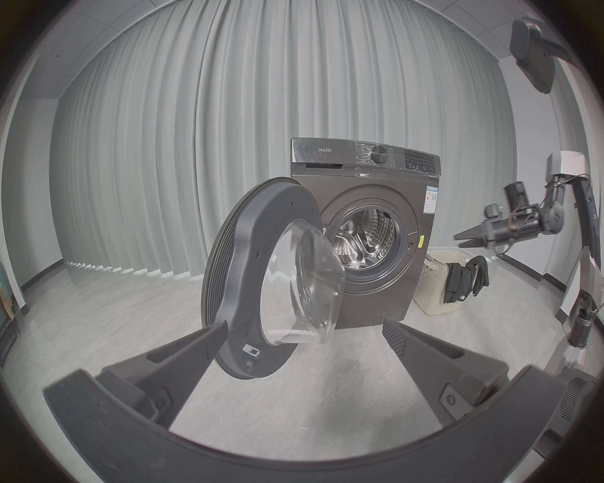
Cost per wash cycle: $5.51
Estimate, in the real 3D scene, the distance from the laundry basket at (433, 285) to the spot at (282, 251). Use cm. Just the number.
92.8
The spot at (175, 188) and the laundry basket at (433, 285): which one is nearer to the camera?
laundry basket at (433, 285)
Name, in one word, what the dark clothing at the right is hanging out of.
Basket
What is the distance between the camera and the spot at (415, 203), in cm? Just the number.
54.4
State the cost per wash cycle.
$5.51 per cycle
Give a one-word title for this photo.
Laundry
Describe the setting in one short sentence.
It is an indoor room with a pale floor and long grey curtains along the back.
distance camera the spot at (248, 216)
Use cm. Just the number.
22.6
